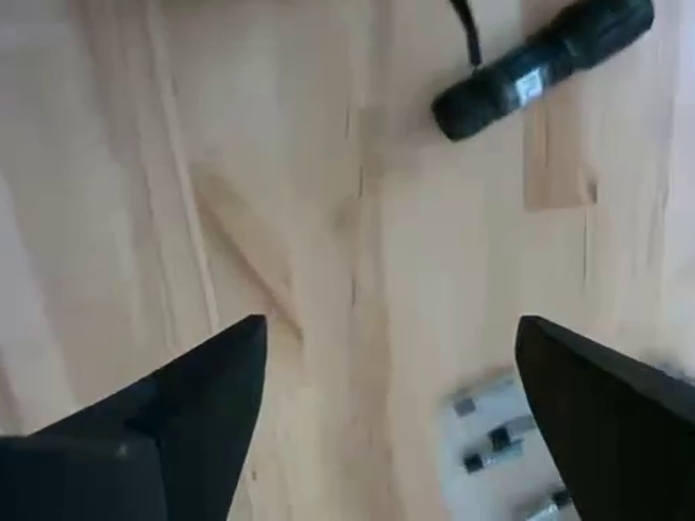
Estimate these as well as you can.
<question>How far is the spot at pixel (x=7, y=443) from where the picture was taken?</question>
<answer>It's about 3.6 cm away.</answer>
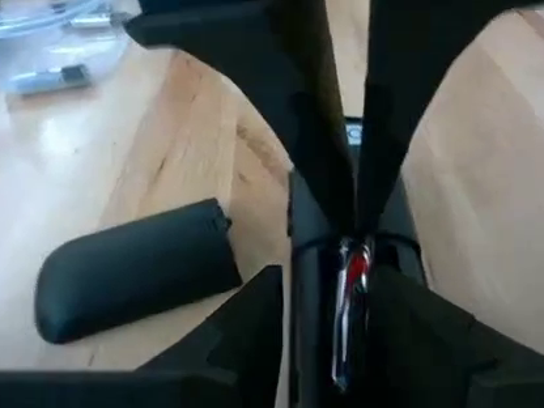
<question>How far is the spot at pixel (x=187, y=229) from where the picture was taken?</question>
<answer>It's about 15.3 cm away.</answer>
